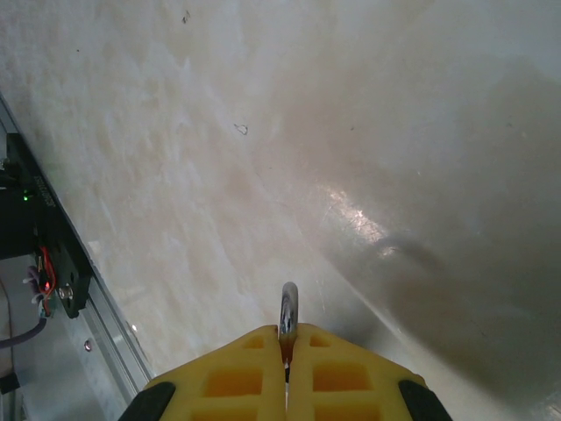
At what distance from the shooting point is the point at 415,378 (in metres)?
0.065

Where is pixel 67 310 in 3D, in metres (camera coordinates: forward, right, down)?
(0.302, -0.189, 0.085)

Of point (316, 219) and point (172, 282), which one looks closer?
point (316, 219)

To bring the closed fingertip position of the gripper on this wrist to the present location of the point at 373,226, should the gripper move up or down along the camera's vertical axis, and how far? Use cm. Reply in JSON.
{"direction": "up", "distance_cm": 3.2}

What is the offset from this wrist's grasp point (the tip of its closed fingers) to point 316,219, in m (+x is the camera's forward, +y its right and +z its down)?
(0.021, 0.011, -0.034)

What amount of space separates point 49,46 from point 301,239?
262mm

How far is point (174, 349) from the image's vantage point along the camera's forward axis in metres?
0.196

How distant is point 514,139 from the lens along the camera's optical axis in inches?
2.95

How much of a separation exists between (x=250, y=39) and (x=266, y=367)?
0.107 m

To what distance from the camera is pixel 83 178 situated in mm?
250

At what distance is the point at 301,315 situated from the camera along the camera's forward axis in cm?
12.6

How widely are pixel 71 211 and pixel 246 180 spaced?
21.5 cm

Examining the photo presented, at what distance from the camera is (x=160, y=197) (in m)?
0.180

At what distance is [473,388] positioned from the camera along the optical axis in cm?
8.9

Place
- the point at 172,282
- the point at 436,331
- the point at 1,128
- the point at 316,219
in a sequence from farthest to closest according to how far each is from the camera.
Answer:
the point at 1,128 → the point at 172,282 → the point at 316,219 → the point at 436,331

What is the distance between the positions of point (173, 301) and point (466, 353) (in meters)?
0.146

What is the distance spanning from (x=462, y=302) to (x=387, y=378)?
0.036m

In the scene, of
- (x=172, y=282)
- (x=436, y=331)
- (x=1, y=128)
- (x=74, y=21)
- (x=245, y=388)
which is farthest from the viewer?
(x=1, y=128)

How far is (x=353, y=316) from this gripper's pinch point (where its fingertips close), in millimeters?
29

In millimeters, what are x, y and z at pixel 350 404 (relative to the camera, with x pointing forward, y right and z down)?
(58, 12, 32)

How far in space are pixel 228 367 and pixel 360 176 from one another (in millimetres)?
63

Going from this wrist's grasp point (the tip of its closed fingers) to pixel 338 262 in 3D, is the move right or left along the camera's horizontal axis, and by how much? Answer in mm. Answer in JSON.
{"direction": "right", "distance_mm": 18}

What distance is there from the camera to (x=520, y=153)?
0.075m

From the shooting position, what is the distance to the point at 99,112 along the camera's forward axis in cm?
21.4

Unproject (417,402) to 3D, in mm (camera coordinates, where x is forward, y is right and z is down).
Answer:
(58, 23, 32)

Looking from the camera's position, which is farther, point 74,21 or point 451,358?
point 74,21

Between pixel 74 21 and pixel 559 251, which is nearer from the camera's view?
pixel 559 251
